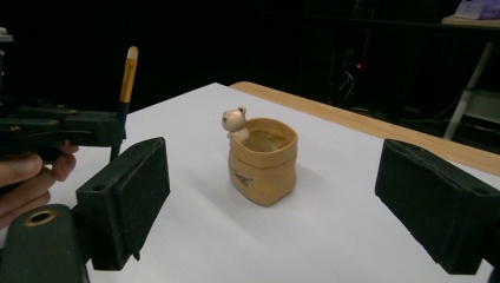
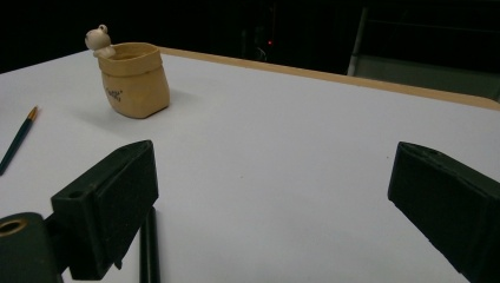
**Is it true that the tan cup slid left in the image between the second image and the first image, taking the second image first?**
No.

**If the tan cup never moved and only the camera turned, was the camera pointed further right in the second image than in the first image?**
Yes.

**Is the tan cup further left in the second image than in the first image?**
Yes.

